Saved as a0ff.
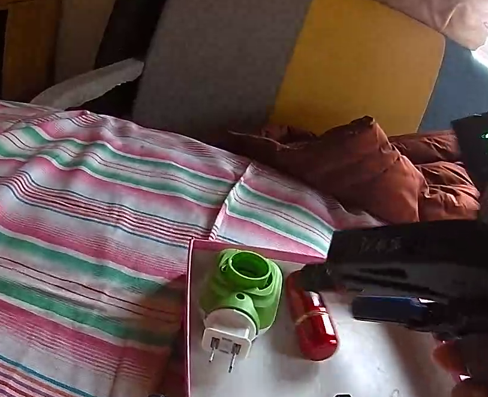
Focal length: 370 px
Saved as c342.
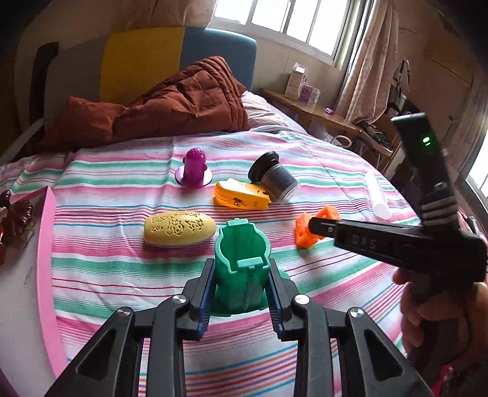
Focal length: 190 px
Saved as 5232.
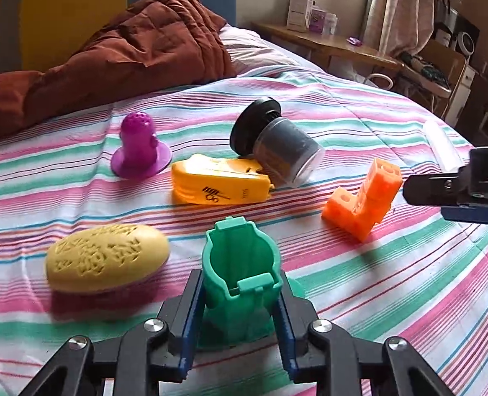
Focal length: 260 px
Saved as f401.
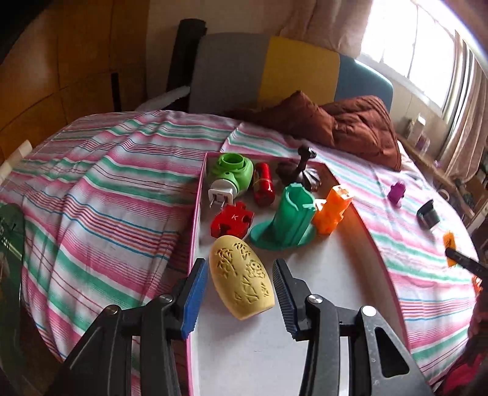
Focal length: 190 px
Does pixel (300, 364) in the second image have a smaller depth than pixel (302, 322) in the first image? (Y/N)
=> Y
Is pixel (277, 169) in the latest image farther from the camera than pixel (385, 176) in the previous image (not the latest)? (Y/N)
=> Y
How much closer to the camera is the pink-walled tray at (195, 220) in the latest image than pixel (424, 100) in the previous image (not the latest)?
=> 1235 millimetres
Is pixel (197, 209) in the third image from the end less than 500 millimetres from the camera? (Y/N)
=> Y
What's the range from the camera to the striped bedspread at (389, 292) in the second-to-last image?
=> 142 millimetres
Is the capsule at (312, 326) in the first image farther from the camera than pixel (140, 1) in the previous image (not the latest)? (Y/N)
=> N
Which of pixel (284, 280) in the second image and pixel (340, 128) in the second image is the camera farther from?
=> pixel (340, 128) in the second image
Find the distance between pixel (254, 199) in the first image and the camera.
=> 391 millimetres
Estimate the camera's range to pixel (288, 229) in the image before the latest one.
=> 176 millimetres
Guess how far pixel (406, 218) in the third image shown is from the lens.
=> 197 millimetres
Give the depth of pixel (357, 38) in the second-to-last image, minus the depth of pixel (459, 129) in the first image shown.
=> 1071 millimetres
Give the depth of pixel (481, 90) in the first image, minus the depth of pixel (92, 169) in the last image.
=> 638 millimetres
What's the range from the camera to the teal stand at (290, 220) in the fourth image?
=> 160 millimetres
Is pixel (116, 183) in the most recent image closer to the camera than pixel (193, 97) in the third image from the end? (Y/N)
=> Y
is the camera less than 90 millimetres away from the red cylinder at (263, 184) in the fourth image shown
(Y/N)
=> N
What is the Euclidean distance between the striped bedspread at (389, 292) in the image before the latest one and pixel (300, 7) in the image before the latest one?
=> 1057 millimetres
